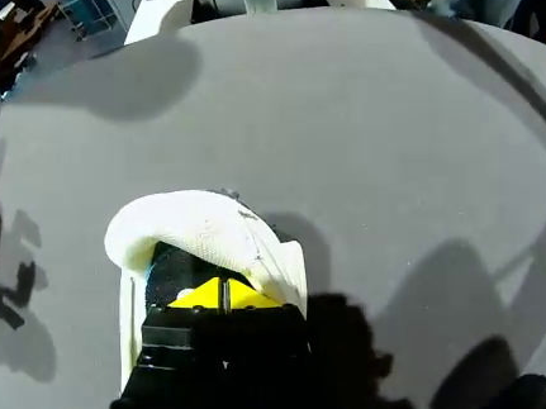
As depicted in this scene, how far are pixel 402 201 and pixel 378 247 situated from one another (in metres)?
0.041

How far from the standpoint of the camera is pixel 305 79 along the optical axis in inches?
9.12

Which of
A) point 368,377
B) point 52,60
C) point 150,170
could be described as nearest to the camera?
point 368,377

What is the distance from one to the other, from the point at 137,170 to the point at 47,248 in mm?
129

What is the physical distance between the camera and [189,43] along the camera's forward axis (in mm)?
261

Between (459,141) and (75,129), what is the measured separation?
1.319 ft

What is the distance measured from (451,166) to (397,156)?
5.6 cm

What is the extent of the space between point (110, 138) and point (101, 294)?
151 mm

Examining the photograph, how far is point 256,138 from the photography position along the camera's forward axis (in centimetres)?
21.5

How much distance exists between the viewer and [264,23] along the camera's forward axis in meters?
0.263

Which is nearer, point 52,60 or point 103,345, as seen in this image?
point 103,345

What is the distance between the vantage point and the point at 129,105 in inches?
9.34

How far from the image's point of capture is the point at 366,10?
0.866ft

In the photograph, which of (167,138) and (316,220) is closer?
(316,220)

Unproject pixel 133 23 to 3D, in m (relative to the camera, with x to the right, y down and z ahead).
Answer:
(-0.427, -0.575, 0.622)

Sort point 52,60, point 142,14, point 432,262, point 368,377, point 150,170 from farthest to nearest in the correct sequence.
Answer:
point 52,60
point 142,14
point 150,170
point 432,262
point 368,377

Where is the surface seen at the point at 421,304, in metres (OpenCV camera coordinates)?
(0.111, 0.074, 0.166)

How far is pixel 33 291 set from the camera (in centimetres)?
17.8

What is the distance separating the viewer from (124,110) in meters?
0.236

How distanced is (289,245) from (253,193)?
5.0 cm

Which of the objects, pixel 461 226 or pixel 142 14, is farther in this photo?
pixel 142 14

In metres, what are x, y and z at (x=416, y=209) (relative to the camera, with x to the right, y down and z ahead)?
(0.112, 0.006, 0.188)

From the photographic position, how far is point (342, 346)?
6.40 inches
